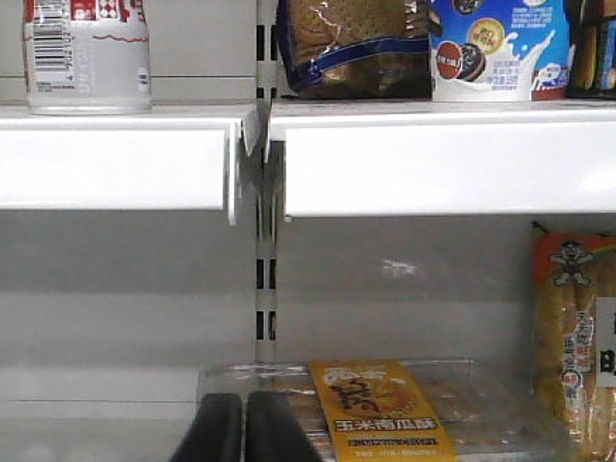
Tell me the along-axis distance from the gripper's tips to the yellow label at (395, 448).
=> Around 0.249 metres
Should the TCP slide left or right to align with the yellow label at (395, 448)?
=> Right
